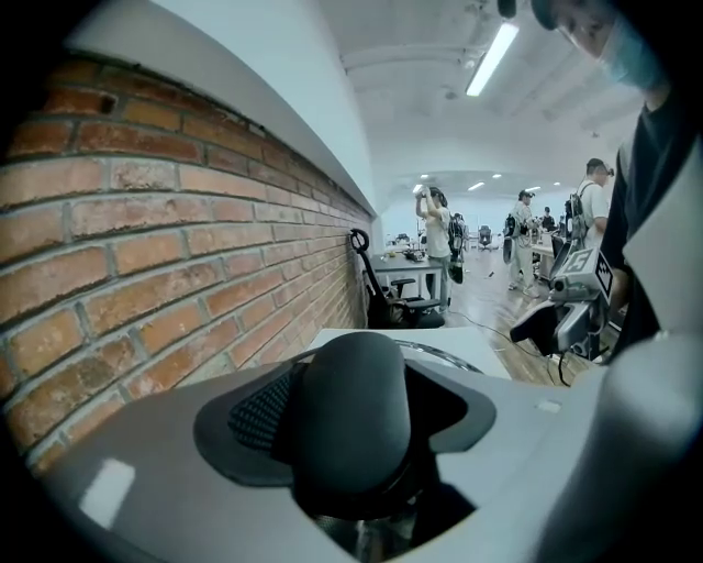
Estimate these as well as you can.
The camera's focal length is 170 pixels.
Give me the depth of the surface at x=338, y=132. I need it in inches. It's roughly 24.1in from the lens.
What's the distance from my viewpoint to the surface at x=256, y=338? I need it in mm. It's 346mm away.
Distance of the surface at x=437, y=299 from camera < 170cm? Yes.
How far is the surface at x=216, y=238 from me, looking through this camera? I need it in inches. 10.3in or so.
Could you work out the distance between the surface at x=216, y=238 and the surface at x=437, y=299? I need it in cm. Best guess: 125.5cm.
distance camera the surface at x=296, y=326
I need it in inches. 20.0in from the camera.
